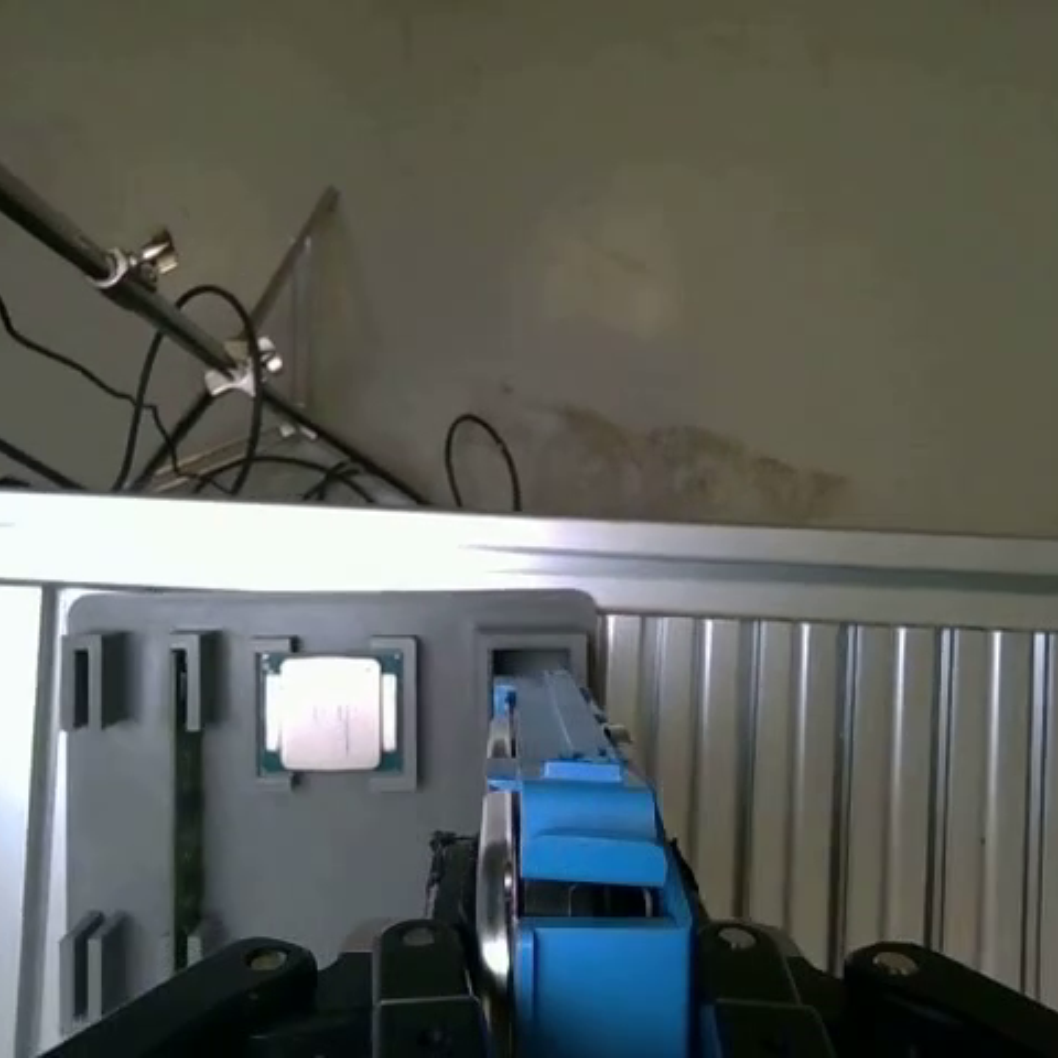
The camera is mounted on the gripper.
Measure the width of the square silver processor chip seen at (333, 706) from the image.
I'd put it at 5.0 centimeters.
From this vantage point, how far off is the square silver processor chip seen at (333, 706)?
That's 32.4 centimeters.
